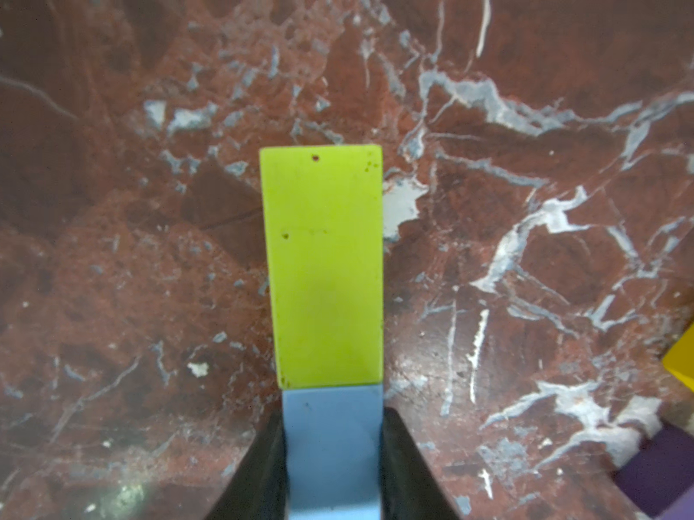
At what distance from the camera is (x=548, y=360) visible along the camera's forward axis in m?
0.103

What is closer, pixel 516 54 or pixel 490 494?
pixel 516 54

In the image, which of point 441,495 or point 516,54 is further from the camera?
point 516,54

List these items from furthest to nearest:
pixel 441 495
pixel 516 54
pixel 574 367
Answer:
pixel 574 367 > pixel 516 54 > pixel 441 495

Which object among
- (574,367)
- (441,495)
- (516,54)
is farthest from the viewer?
(574,367)

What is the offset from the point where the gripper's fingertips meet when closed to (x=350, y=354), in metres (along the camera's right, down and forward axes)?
(0.005, -0.026, -0.016)

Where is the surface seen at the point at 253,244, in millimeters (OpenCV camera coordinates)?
(-29, -4, 87)

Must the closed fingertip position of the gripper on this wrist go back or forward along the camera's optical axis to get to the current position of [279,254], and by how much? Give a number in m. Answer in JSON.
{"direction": "back", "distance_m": 0.022}

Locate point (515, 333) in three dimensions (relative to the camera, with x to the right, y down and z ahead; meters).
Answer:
(0.056, 0.023, 0.100)

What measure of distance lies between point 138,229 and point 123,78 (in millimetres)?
38

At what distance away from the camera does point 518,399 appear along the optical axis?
0.105 meters

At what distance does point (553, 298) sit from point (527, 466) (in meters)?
0.061

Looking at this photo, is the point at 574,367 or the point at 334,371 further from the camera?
the point at 574,367

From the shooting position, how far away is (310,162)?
7.0cm

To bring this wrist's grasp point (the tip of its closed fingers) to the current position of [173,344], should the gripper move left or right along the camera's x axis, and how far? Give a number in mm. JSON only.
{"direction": "left", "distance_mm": 51}

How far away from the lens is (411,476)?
6.6cm

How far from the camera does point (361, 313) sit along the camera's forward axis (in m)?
0.078

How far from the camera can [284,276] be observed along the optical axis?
0.074 m

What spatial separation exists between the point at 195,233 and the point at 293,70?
2.04 inches

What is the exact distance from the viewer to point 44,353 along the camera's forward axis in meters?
0.087

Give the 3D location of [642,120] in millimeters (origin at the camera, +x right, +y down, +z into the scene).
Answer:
(88, -39, 91)

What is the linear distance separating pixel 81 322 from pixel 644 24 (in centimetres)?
18.5

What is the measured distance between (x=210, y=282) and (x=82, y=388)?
0.179ft

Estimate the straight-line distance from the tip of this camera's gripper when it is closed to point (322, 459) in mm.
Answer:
12

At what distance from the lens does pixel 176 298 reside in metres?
0.088

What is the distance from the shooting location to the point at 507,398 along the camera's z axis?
10.5 cm

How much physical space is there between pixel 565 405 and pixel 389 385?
64 mm
